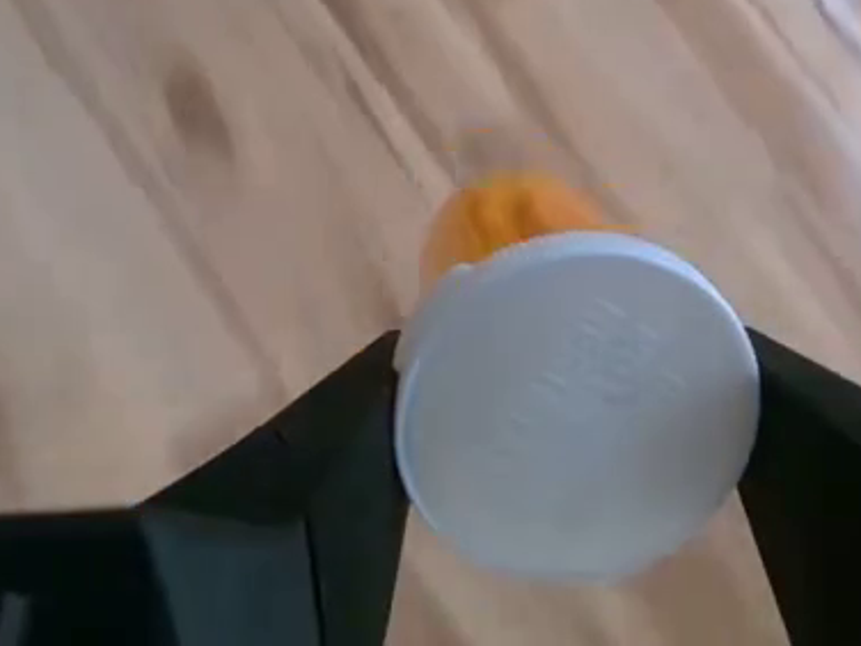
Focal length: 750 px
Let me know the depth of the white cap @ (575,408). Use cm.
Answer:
9
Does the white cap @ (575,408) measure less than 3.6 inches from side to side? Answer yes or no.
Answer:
yes
